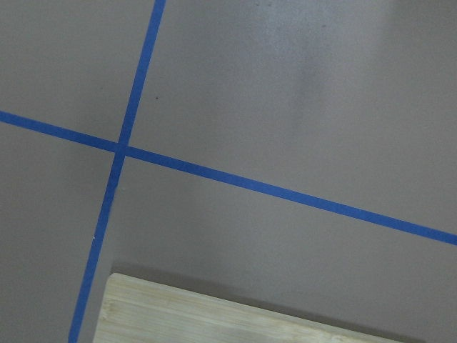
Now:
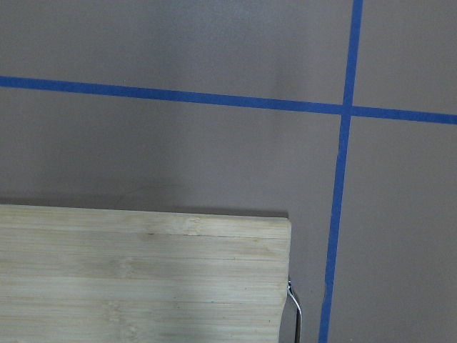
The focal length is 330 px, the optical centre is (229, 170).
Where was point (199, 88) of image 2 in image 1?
[368, 206]
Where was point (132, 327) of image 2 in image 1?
out of view
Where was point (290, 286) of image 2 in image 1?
out of view
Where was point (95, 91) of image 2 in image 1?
[266, 189]
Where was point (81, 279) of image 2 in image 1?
out of view
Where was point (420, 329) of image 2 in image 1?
out of view
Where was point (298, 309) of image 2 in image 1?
out of view
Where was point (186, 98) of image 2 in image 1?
[353, 213]
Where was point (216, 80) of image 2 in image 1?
[387, 201]
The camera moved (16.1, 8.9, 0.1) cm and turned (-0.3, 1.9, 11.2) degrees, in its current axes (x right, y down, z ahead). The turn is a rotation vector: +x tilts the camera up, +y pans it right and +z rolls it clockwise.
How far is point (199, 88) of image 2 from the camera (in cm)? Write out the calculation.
Match in image 1: (368, 206)
Lens distortion: small
Without the rotation = (368, 206) rotated by (0.3, -1.9, -11.2) degrees = (359, 178)
Disparity in x = 359 - 199 = 160 px
Pixels from centre = 359 - 229 = 130 px
Depth = (focal length × move right - pixels from centre × move ahead) / disparity = (330 × 16.1 - 130 × 0.1) / 160 = (5313 - 13) / 160 = 5300 / 160 = 33.1 cm
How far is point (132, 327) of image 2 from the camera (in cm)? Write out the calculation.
Match in image 1: out of view, so can't triangulate
Depth by eye ≈ 32.6 cm
